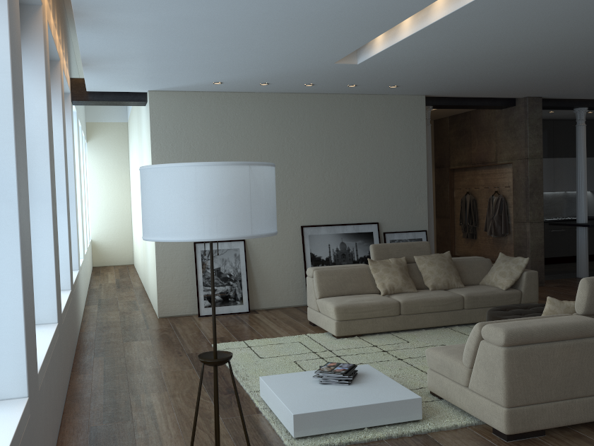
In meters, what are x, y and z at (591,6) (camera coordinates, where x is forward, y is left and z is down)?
(5.06, -2.37, -1.74)

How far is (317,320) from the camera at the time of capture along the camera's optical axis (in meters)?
7.23

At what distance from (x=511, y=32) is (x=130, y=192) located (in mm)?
11375

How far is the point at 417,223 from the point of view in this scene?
937 centimetres

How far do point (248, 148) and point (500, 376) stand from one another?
17.9 feet

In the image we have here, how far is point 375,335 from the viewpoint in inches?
268

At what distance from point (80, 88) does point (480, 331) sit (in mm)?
6261

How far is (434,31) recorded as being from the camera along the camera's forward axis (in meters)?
5.66

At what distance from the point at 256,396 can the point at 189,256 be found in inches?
151

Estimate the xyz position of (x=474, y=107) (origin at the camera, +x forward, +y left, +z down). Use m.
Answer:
(10.10, -2.85, -1.86)

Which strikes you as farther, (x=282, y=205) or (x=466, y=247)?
(x=466, y=247)

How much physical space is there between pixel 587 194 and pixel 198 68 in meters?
10.4

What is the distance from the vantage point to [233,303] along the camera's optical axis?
8.42m

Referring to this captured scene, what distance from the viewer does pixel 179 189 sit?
2.92 meters

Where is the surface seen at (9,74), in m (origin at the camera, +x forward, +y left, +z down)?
(2.79, 1.28, -0.66)

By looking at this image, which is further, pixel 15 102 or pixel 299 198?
pixel 299 198

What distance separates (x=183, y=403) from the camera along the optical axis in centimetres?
479

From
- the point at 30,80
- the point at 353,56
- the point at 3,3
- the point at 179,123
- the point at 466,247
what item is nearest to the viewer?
the point at 3,3

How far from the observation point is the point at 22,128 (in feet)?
10.1

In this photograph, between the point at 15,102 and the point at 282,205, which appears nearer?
the point at 15,102

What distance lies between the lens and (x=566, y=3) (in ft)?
16.3

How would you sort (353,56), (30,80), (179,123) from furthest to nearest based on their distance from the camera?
(179,123) > (353,56) > (30,80)

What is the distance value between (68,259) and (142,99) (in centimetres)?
291
